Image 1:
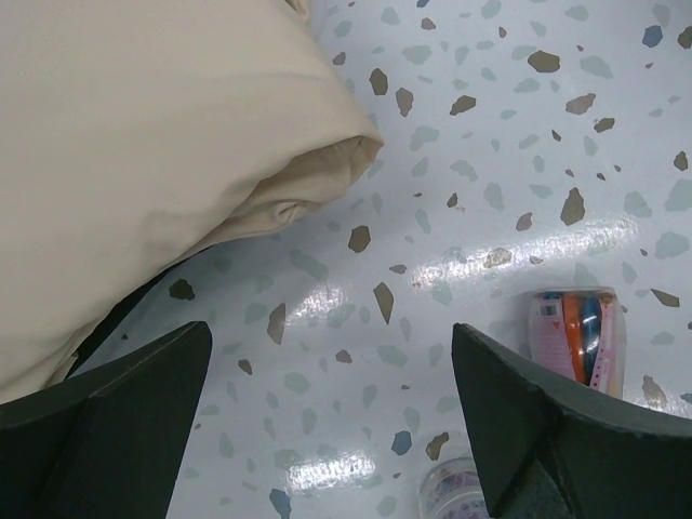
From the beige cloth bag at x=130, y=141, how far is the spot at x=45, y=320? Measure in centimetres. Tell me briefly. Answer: That's roughly 7 cm.
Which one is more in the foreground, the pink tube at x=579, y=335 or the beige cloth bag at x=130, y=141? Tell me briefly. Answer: The beige cloth bag is in front.
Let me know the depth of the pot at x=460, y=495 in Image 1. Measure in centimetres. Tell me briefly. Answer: The pot at x=460, y=495 in Image 1 sits about 23 cm away.
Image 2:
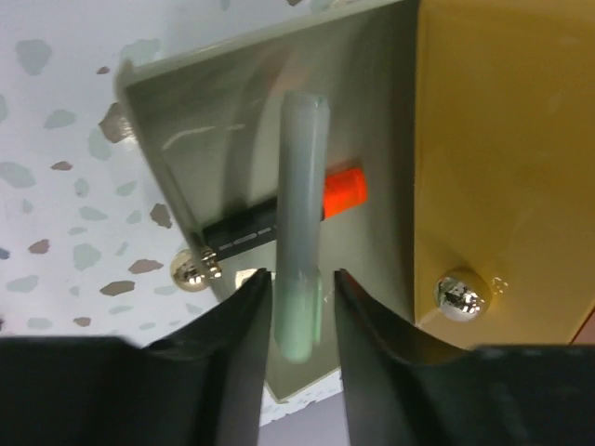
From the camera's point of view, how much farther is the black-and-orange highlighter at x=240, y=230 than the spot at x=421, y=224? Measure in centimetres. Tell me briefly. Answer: About 3 cm.
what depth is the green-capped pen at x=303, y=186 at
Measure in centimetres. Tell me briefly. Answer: Roughly 12 cm from the viewpoint.
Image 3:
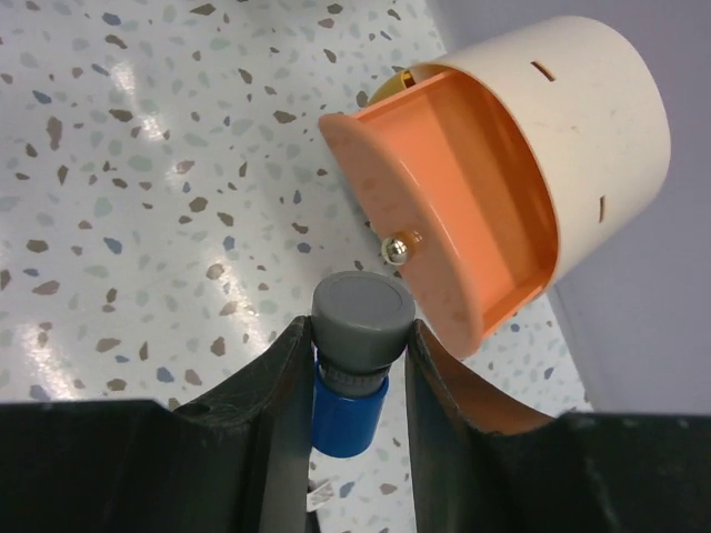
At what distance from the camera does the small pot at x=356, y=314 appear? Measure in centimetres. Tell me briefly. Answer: I'd estimate 13 cm.
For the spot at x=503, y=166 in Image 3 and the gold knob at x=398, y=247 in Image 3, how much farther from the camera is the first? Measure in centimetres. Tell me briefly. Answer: My estimate is 7 cm.
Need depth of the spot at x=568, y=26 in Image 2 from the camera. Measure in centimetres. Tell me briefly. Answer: Approximately 8 cm.
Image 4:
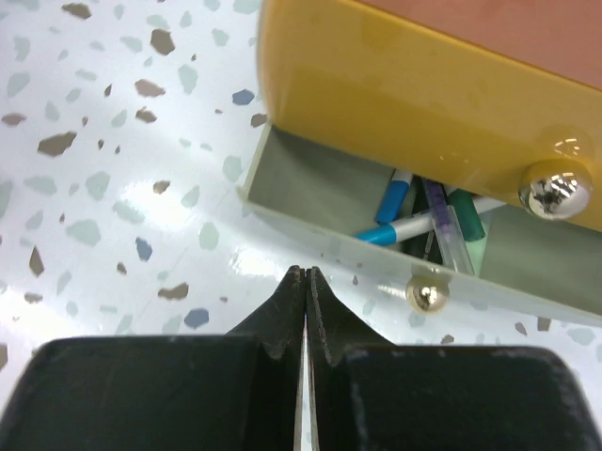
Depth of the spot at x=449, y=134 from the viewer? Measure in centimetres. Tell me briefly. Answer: Close to 13 cm.
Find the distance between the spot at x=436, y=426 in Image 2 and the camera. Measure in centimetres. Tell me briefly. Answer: Maybe 4 cm.
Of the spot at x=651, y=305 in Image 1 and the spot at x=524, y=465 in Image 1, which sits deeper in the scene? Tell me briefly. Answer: The spot at x=651, y=305 in Image 1 is further away.
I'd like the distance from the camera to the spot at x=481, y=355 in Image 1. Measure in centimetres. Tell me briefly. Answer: I'd estimate 12 cm.
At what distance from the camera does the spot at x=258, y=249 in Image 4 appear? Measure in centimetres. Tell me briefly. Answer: Approximately 25 cm.
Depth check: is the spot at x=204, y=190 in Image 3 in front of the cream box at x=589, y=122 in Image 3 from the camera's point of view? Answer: Nope.
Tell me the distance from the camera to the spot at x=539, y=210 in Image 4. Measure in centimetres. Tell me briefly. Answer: The depth is 13 cm.
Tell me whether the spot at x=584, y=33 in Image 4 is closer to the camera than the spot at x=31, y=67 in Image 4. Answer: Yep.
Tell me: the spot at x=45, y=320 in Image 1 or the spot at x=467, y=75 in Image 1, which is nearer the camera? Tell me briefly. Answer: The spot at x=45, y=320 in Image 1.
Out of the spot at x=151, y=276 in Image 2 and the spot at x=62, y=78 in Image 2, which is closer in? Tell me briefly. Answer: Pretty sure it's the spot at x=62, y=78 in Image 2.
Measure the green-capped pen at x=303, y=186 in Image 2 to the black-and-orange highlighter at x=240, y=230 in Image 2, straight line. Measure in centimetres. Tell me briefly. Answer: That's roughly 9 cm.
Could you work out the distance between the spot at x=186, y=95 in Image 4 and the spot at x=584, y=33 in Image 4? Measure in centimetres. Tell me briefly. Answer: Best guess: 24 cm.
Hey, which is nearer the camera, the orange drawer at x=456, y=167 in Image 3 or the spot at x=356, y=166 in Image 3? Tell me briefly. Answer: That's the spot at x=356, y=166 in Image 3.
